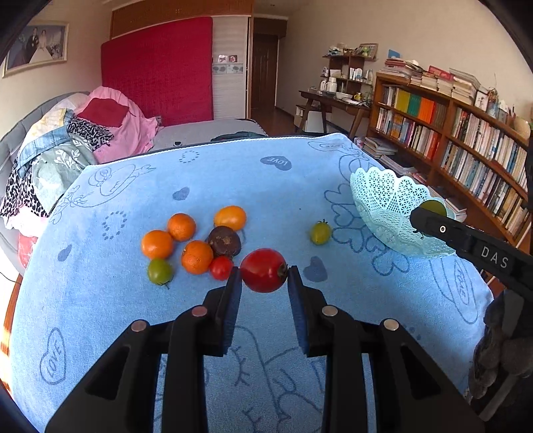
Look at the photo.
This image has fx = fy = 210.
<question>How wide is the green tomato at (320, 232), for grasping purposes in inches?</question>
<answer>My estimate is 1.2 inches.</answer>
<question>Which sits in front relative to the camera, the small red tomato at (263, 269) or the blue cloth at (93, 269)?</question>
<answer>Going with the small red tomato.</answer>
